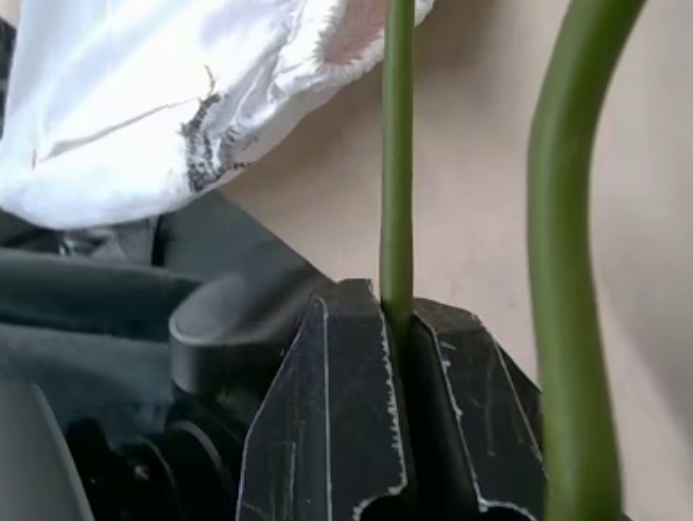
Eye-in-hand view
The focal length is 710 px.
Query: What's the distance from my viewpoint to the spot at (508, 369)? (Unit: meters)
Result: 0.069 m
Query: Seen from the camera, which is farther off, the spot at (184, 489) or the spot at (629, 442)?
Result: the spot at (184, 489)
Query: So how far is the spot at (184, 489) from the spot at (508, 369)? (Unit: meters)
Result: 0.255 m
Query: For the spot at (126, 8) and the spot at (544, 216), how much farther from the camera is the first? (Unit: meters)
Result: 0.202 m
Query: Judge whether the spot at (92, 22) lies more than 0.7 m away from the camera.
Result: no
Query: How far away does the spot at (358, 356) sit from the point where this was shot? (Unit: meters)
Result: 0.069 m
